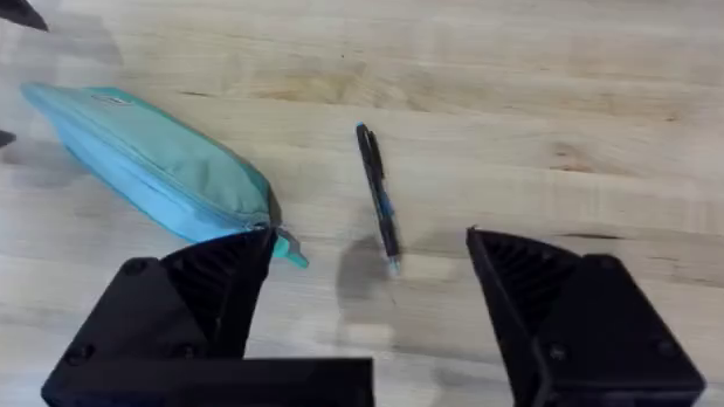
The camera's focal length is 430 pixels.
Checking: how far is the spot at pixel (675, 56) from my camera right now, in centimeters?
Roughly 39.8 cm from the viewpoint.
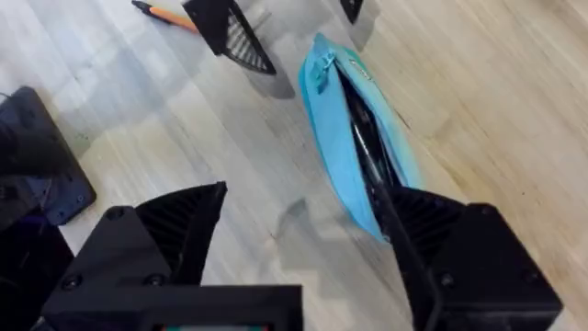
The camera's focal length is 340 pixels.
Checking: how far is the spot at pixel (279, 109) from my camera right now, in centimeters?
Roughly 42.5 cm from the viewpoint.
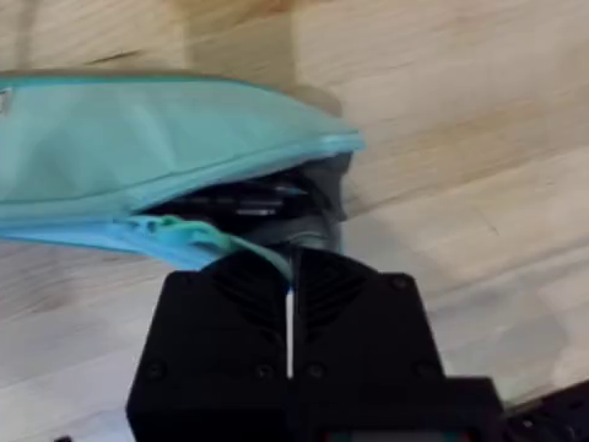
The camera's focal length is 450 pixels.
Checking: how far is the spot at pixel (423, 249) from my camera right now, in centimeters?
Roughly 33.6 cm from the viewpoint.
